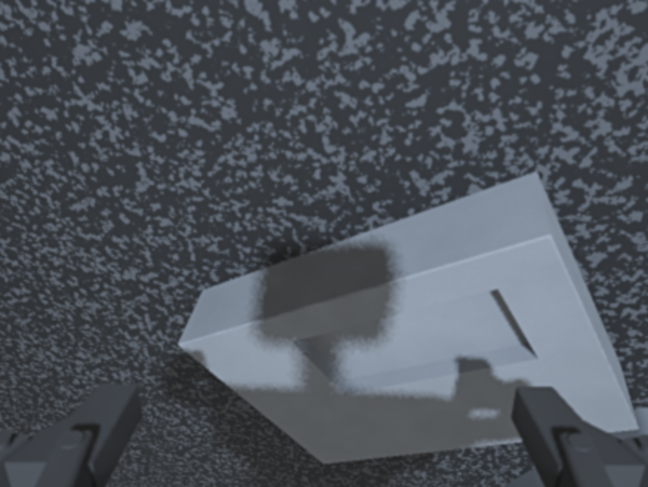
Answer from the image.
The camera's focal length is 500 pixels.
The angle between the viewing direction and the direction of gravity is 45 degrees.
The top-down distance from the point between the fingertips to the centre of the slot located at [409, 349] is 0.047 metres.
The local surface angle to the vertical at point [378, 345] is 90 degrees.
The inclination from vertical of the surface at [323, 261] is 0 degrees.
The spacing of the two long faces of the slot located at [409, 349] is 0.040 metres.
